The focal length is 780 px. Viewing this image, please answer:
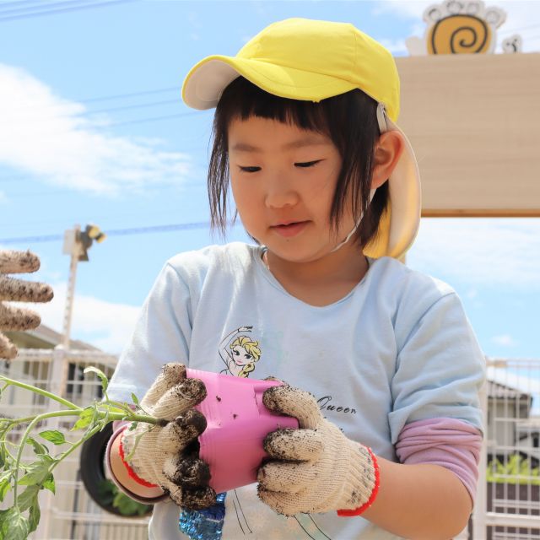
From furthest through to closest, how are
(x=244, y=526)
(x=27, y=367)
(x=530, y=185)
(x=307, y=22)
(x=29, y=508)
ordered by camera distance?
(x=27, y=367) → (x=530, y=185) → (x=307, y=22) → (x=244, y=526) → (x=29, y=508)

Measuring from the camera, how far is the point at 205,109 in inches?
61.2

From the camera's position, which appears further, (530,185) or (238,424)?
(530,185)

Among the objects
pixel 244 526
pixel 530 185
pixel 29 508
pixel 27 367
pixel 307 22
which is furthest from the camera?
pixel 27 367

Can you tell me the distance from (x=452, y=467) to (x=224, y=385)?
0.47m

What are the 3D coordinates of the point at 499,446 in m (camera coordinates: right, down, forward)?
(1.30, 1.00, 4.42)

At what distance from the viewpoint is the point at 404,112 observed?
9.59ft

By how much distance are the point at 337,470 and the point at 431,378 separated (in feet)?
1.08

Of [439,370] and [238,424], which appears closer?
[238,424]

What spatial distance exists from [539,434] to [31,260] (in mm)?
3963

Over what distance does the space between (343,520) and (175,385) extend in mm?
422

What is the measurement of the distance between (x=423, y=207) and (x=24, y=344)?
12.9 meters

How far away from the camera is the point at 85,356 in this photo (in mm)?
5363

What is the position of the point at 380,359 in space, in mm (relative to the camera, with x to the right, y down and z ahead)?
(193, 156, 1363)

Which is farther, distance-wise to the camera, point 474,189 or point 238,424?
point 474,189

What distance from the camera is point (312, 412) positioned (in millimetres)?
1046

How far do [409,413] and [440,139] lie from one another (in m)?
1.79

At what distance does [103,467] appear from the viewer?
17.3 ft

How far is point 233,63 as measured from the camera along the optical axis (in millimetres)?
1401

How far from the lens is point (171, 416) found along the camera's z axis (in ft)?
3.30

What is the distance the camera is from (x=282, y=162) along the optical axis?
1.33 metres

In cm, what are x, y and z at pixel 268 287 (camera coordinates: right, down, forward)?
(0, 3, 147)

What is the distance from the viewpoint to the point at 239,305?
145 centimetres
